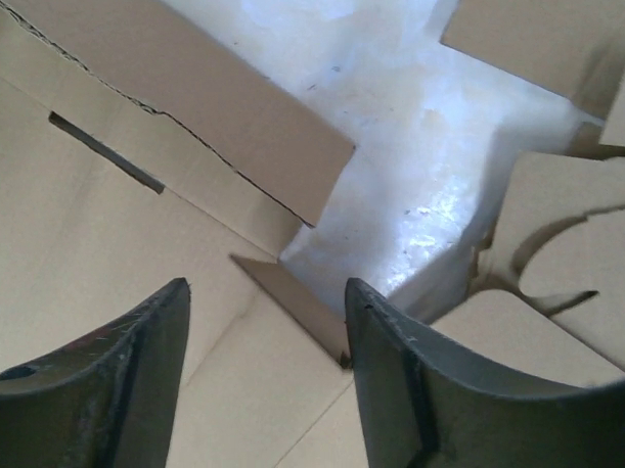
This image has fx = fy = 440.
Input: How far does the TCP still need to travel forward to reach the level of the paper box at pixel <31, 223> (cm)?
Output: 6.5 centimetres in the pointing direction.
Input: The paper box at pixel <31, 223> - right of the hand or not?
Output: No.
